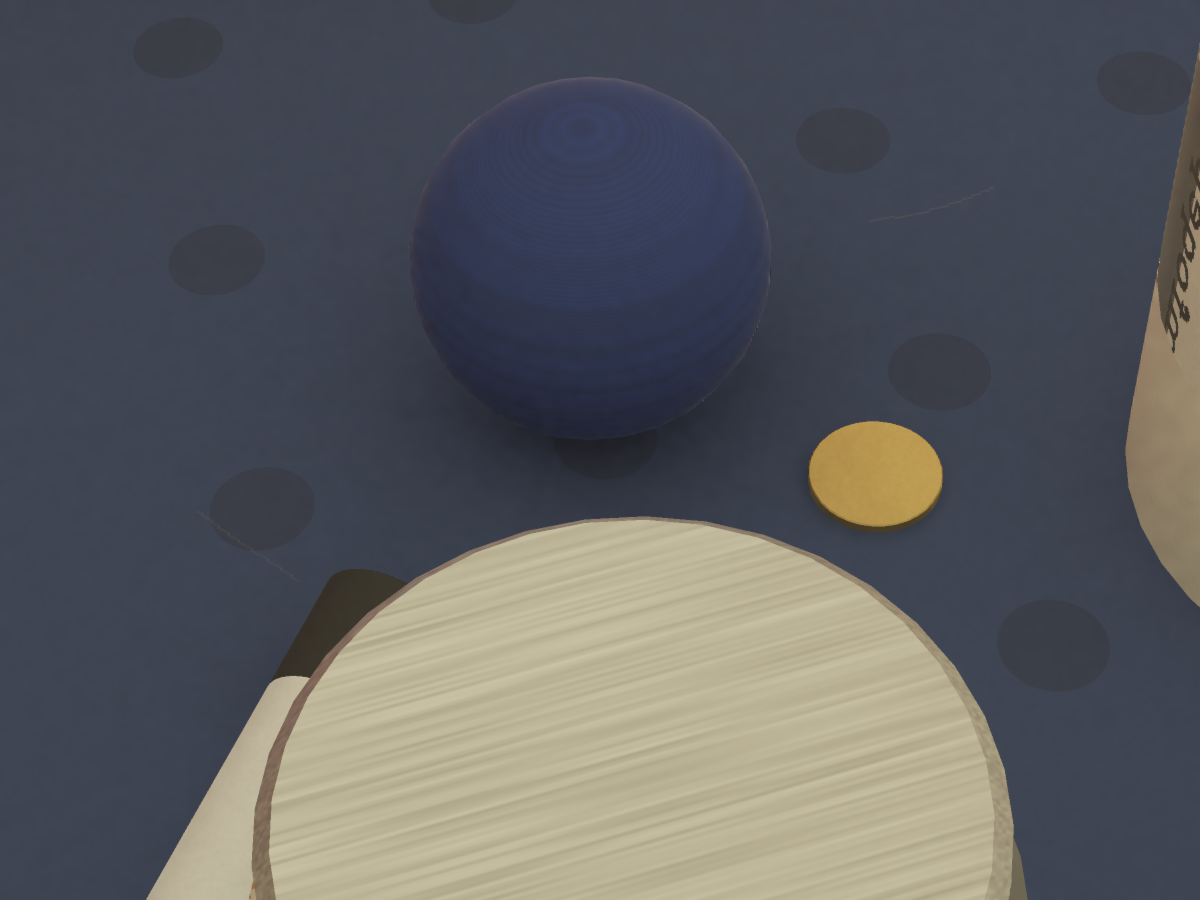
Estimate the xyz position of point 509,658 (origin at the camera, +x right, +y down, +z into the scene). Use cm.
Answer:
(-0.9, 2.1, 26.1)

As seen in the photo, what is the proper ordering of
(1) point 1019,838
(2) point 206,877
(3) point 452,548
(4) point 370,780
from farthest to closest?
(3) point 452,548 > (1) point 1019,838 > (2) point 206,877 > (4) point 370,780

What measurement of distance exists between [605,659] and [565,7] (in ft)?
0.803

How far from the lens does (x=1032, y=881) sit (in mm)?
360

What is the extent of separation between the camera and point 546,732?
0.255 metres

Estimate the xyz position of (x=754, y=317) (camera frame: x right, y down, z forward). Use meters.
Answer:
(0.024, -0.020, 0.392)

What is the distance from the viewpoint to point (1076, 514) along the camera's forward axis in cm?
40.1

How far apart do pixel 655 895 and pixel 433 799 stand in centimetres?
2.4

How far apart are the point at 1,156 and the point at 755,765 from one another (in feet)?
0.847

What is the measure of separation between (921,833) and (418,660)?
5.4 cm

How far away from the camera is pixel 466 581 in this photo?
10.52 inches

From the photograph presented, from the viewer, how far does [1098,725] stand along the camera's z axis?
1.233ft

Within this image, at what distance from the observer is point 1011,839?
247mm

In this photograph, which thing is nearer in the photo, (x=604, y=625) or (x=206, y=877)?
(x=604, y=625)

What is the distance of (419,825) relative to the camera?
24.9cm

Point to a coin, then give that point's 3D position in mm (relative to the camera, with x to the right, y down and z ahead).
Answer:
(875, 477), at (44, 4, 404)

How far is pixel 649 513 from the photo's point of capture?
1.326 feet

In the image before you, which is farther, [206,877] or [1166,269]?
[1166,269]
